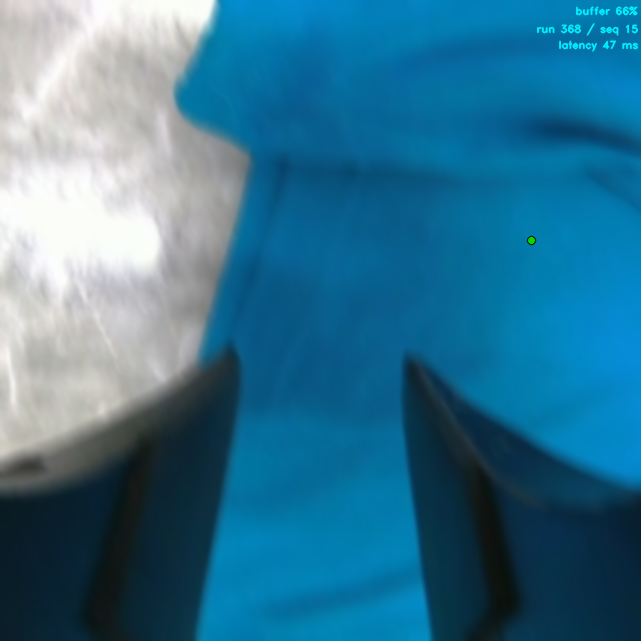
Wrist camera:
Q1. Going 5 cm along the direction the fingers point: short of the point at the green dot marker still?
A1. no

